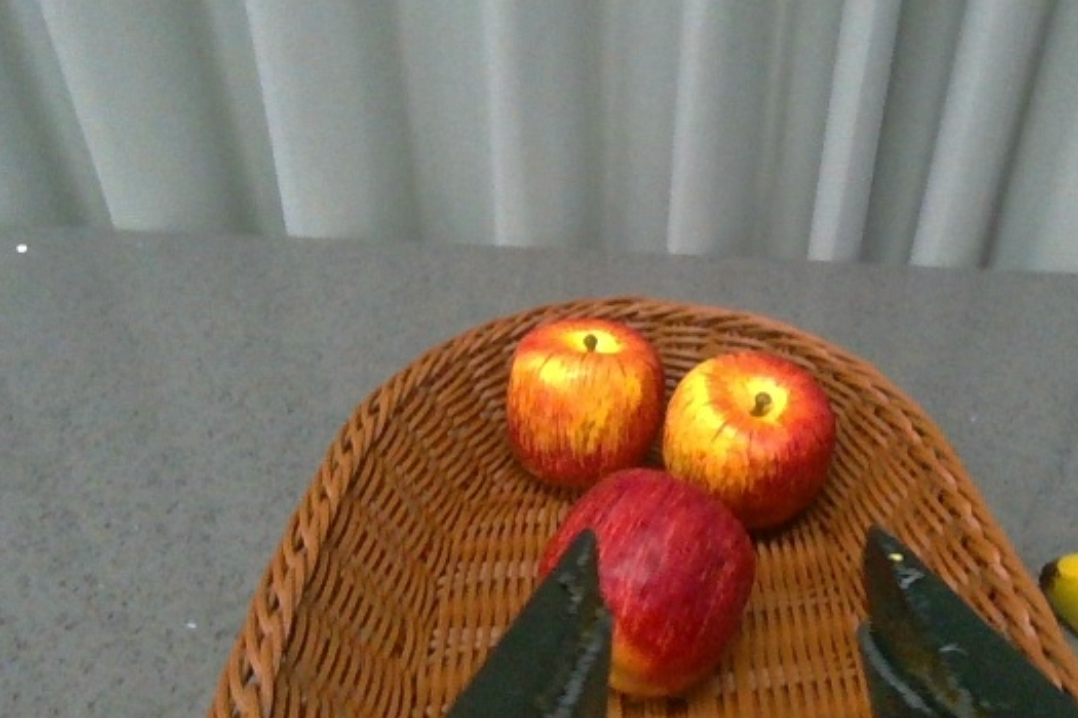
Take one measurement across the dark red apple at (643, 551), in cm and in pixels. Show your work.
Physical span: about 6.8 cm
Edges: (600, 483), (716, 665)
Apparent span = sqrt((716 - 600)^2 + (665 - 483)^2) = 216 px
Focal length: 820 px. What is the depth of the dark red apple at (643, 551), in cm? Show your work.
Depth = focal length * physical span / apparent span = 820 * 6.8 / 216 = 25.8 cm
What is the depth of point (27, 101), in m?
0.620
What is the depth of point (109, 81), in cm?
57.4
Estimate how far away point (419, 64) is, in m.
0.595
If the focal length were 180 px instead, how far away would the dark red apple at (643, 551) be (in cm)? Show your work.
Depth = focal length * physical span / apparent span = 180 * 6.8 / 216 = 5.7 cm
